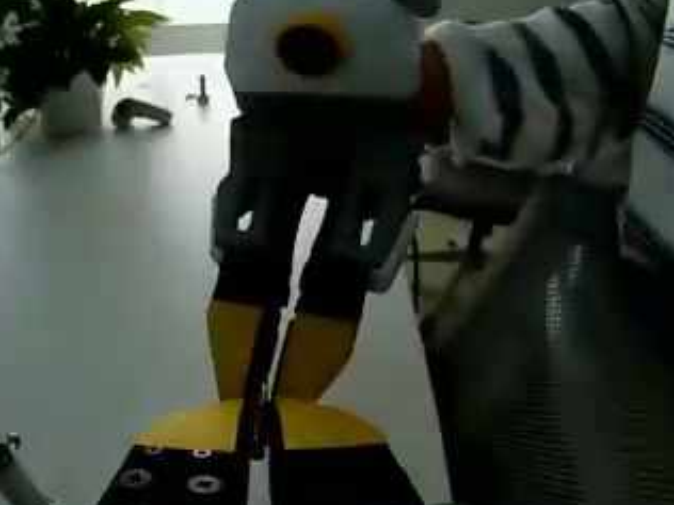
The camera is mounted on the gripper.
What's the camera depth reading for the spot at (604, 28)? 9.7 inches
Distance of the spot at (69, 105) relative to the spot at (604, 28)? 32.8 inches
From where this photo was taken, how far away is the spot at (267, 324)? 6.1 inches
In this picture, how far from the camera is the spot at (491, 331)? 11.8 inches
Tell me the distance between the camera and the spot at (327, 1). 5.2 inches
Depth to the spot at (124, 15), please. 26.1 inches
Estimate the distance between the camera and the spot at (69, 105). 27.6 inches
